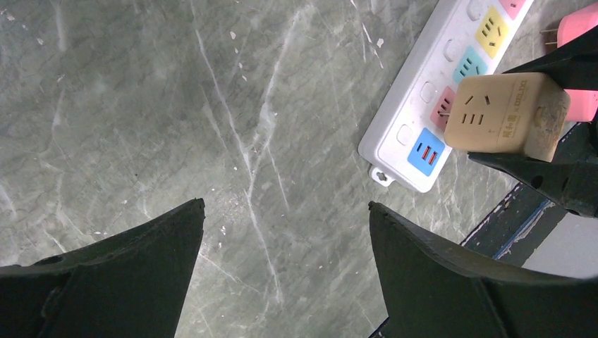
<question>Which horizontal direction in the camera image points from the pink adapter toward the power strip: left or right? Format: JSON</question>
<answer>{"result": "left"}</answer>
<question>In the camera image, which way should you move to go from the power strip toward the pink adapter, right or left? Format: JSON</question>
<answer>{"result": "right"}</answer>
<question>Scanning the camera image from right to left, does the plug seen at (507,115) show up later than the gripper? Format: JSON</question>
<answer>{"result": "no"}</answer>
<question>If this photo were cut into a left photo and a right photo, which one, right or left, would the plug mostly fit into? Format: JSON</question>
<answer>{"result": "right"}</answer>
